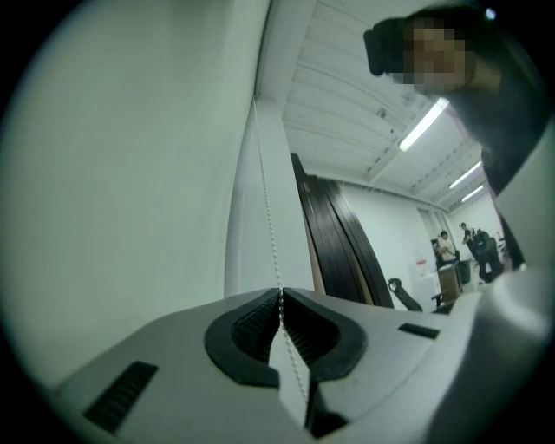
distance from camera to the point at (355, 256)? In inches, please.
22.2 in
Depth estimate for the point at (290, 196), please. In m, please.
0.423 m
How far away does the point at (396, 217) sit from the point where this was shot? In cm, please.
203.0 cm
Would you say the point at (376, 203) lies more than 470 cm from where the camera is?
no
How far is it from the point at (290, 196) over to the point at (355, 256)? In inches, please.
17.4 in
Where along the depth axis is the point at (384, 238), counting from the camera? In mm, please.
1704 mm
